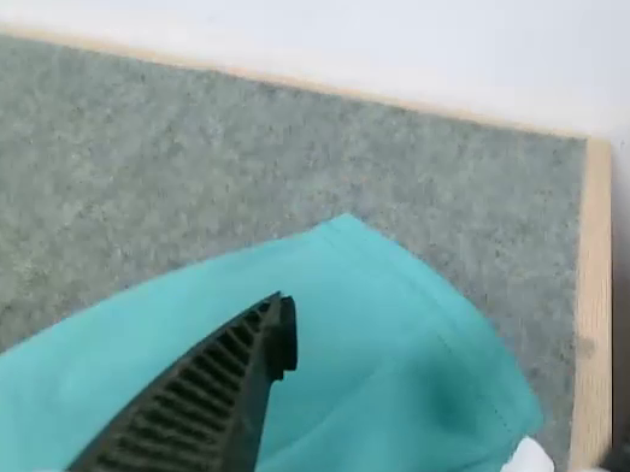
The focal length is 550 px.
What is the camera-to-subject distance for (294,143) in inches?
14.90

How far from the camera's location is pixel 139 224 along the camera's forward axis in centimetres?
34.5

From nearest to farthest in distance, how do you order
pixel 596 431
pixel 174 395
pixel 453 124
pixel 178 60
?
1. pixel 174 395
2. pixel 596 431
3. pixel 453 124
4. pixel 178 60

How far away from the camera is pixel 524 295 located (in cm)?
28.3

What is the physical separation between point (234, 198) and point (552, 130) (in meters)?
0.220

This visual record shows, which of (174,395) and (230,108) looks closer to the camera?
(174,395)

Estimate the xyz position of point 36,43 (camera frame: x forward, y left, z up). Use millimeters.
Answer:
(503, 250, 173)

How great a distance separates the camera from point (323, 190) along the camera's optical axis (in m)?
0.345

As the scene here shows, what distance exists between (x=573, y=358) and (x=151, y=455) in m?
0.234

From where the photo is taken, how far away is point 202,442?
3.45 inches

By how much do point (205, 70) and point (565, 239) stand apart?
0.304 meters

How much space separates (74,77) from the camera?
0.462 m

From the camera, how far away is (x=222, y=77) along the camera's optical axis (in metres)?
0.440

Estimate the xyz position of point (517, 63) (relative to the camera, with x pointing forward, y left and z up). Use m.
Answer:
(0.360, -0.135, 0.115)

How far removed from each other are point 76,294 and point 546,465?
25.7 cm

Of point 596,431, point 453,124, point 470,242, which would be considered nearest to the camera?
point 596,431

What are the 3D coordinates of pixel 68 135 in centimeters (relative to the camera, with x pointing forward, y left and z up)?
(41.2, 18.2, 7.4)

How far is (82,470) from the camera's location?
0.080 metres

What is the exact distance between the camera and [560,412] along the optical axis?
0.806 ft

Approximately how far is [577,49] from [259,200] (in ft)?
0.726

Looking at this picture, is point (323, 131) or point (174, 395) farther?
point (323, 131)

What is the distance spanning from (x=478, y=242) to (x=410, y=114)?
0.408 ft

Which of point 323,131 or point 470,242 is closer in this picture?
point 470,242
